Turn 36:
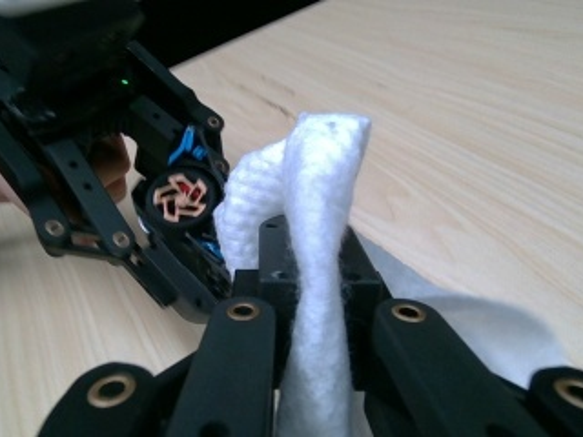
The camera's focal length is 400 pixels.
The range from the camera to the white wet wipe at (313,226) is 9cm.
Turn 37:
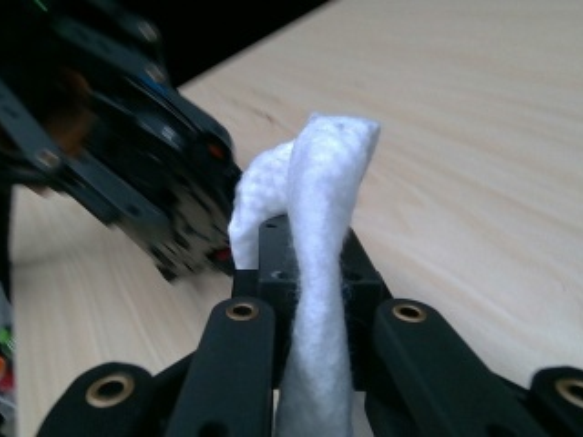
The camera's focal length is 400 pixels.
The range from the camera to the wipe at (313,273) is 8cm.
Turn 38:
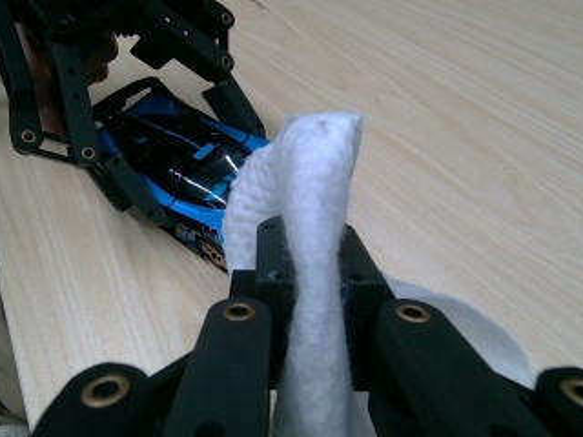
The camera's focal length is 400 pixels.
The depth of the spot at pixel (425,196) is 21cm.
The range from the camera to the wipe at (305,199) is 9cm.
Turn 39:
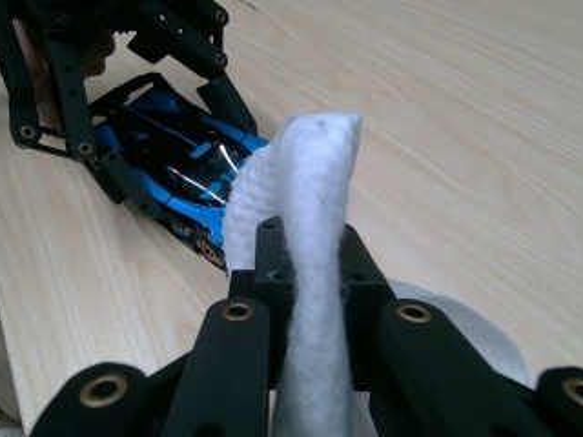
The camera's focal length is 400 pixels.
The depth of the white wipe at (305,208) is 9cm.
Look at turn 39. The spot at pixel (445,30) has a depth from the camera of 33cm.
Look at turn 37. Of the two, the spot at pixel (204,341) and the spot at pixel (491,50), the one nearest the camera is the spot at pixel (204,341).
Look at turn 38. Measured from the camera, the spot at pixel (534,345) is 16cm away.
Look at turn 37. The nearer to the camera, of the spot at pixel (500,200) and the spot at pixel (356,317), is the spot at pixel (356,317).
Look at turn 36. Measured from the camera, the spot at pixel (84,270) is 25cm away.
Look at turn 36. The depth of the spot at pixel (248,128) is 34cm.
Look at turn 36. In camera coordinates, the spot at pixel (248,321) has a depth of 7cm.
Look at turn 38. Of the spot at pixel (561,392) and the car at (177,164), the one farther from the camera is the car at (177,164).
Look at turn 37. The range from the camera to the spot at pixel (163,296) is 25cm.
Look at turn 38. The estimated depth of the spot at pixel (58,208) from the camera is 21cm.
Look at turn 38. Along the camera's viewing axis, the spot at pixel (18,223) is 21cm out.
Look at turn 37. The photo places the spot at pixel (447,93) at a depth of 32cm.
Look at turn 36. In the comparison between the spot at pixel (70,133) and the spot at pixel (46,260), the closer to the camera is the spot at pixel (70,133).
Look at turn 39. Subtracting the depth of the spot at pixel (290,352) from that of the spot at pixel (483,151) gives 16cm.
